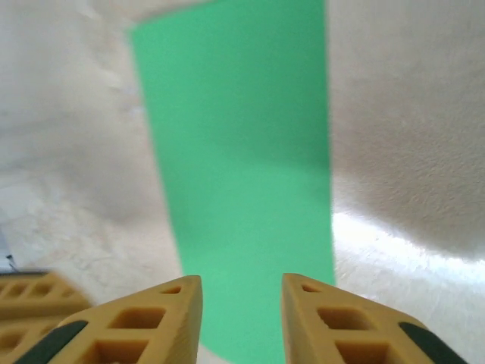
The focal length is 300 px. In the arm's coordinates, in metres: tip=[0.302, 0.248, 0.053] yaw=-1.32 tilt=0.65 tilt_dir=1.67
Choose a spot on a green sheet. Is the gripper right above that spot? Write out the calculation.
Green sheet: at (231, 70)
Spot straight below the gripper: (304, 230)
Offset right in the image ≈ -0.036 m
Offset up in the image ≈ 0.063 m
Image right, in the arm's axes = (cos(yaw), sin(yaw)) = (cos(-1.32), sin(-1.32)) = (0.248, -0.969)
Image up, in the arm's axes = (-sin(yaw), cos(yaw)) = (0.969, 0.248)
Move = offset right * image right + offset up * image up = -0.036 * (0.248, -0.969) + 0.063 * (0.969, 0.248) = (0.052, 0.051) m
Target = tip + move = (0.302, 0.248) + (0.052, 0.051) = (0.354, 0.299) m
Distance to move = sqrt(0.052^2 + 0.051^2) = 0.073 m
Lined up (within 0.02 m)? 0.073 >= 0.02, so no
